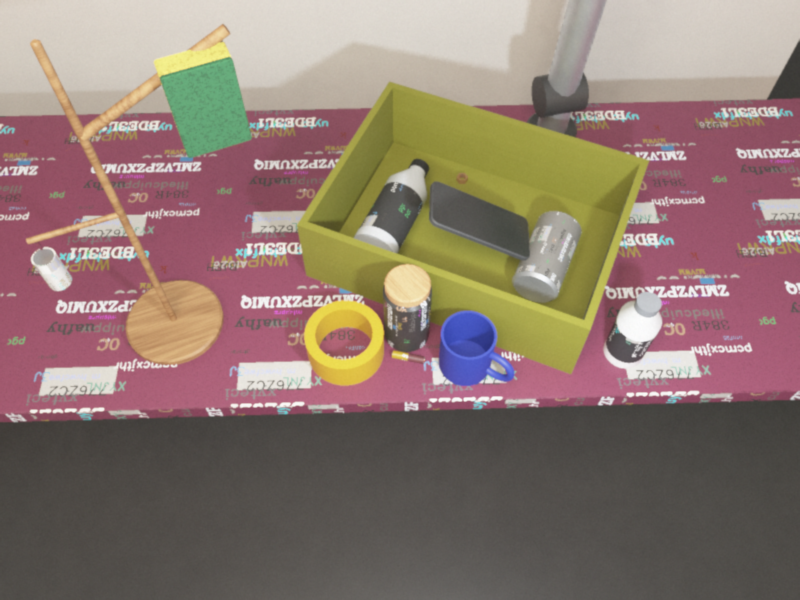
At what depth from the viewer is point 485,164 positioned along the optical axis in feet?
3.87

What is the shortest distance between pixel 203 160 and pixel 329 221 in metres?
0.28

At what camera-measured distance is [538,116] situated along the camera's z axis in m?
1.22

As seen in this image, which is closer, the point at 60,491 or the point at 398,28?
the point at 398,28

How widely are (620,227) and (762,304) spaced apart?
0.26m

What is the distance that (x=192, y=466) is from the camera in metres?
1.82

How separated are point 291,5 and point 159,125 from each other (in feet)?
1.01

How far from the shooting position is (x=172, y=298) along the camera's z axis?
105.5 cm

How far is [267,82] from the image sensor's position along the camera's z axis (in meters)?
1.43

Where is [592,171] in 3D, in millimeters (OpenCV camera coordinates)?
(282, -189, 1098)

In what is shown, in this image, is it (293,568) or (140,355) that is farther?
(293,568)

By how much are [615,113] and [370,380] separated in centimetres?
64.3

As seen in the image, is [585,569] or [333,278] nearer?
[333,278]

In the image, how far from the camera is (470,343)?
1027mm

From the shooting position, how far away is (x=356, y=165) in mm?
1098

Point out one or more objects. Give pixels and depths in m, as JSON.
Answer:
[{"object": "mug", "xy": [470, 342], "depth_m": 1.028}]

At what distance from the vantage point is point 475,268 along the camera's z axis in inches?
43.11

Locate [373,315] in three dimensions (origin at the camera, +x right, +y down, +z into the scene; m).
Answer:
(-0.035, 0.021, 1.000)
